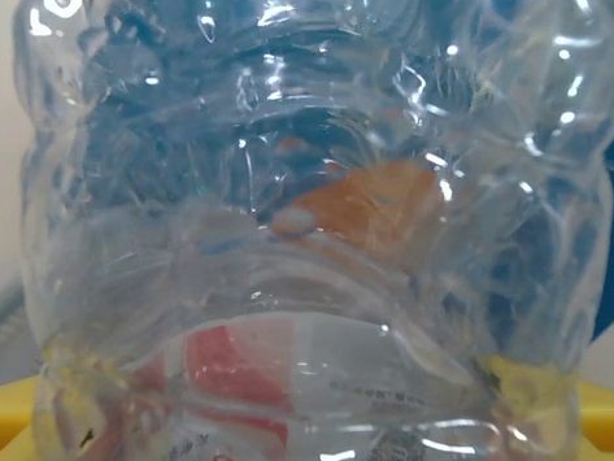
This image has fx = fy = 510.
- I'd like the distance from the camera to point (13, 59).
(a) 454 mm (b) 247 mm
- b
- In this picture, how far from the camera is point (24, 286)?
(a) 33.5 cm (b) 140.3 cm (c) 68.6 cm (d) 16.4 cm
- d
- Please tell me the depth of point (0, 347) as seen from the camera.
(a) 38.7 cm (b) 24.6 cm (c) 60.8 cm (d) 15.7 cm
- d
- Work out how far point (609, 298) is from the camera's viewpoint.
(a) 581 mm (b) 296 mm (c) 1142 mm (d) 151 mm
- b
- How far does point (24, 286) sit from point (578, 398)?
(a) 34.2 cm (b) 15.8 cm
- b
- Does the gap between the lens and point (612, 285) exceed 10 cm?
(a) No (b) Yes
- b
